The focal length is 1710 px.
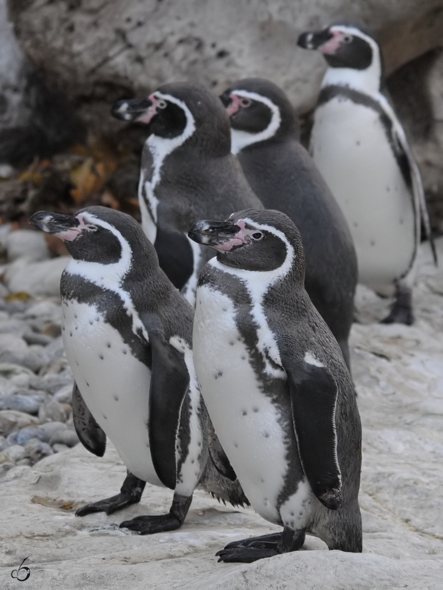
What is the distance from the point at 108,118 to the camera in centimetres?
1498

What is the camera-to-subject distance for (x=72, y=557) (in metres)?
5.19

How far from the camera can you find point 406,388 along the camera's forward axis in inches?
380

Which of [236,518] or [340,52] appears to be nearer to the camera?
[236,518]

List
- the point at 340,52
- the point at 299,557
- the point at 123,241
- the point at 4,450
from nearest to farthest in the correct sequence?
the point at 299,557 → the point at 123,241 → the point at 4,450 → the point at 340,52

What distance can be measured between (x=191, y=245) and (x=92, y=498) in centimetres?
179

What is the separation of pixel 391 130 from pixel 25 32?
13.9 feet

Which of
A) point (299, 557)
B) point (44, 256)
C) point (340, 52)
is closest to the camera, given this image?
point (299, 557)

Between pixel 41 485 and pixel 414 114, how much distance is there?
925cm

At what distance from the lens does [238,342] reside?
4.89 m

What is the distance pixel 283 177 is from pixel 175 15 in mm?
5024

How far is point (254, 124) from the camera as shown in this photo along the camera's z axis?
931cm

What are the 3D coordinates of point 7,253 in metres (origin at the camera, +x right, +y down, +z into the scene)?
(-1.81, -0.35, 14.45)

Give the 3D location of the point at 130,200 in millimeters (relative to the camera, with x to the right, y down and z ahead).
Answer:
(-778, -812, 14656)

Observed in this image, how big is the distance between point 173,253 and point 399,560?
3223 mm

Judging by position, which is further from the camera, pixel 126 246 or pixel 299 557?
pixel 126 246

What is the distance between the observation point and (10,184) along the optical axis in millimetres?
15508

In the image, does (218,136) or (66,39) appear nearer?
(218,136)

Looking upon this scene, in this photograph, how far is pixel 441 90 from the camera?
14844mm

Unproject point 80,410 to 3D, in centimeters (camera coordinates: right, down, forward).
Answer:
(-52, 43, 633)

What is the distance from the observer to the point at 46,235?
46.7ft

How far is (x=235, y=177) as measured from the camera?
815cm

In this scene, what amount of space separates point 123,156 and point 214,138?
733 cm
